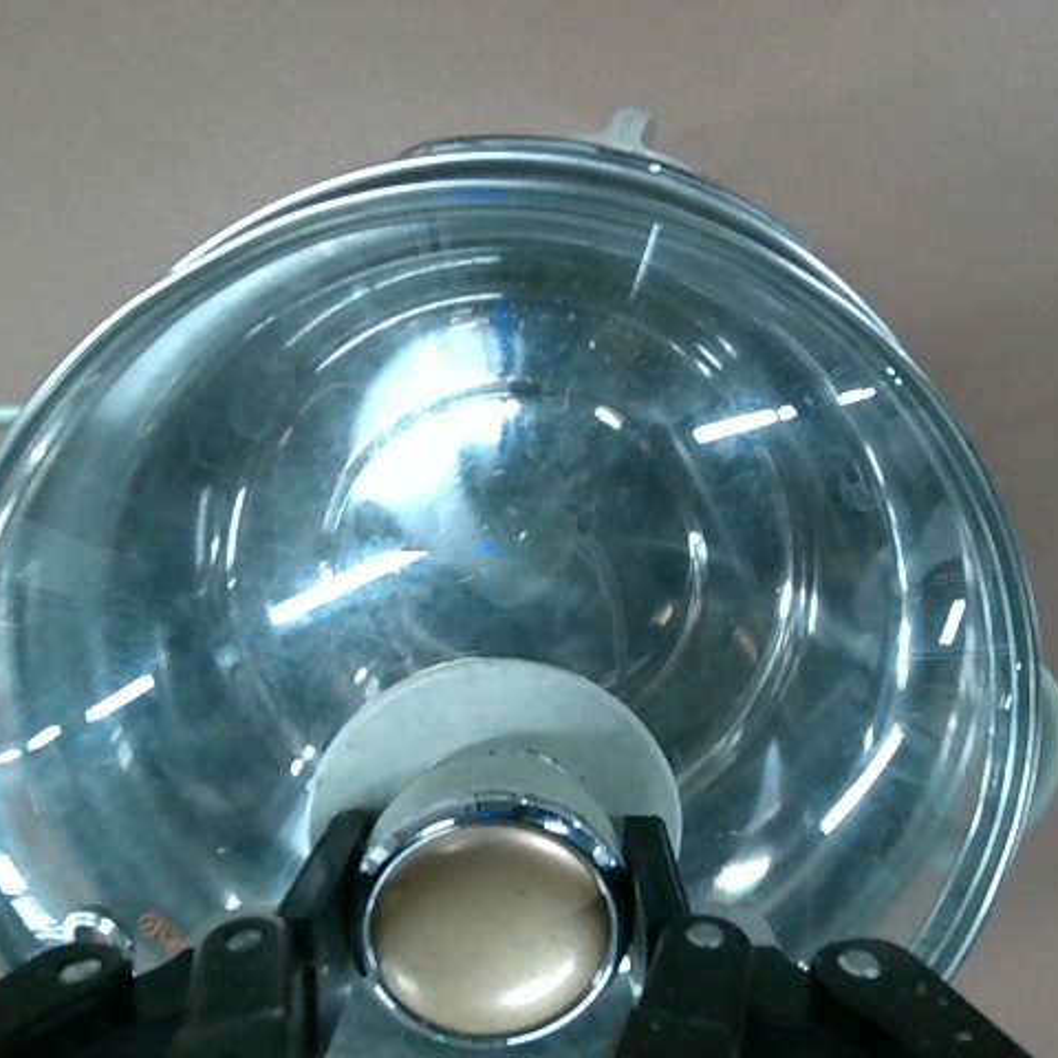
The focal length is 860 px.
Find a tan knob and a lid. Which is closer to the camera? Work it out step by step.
Tan knob: at (490, 920), depth ≈ 13.7 cm
Lid: at (501, 397), depth ≈ 23.4 cm
Compare the depths: 13.7 < 23.4
Answer: tan knob
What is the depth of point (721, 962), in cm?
10.9
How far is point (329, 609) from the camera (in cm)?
24.1
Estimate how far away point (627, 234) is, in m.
0.178
